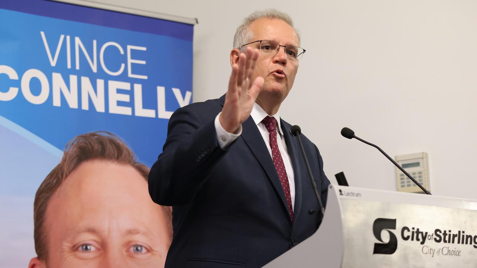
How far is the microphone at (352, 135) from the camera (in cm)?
447.6
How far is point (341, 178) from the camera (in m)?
4.289
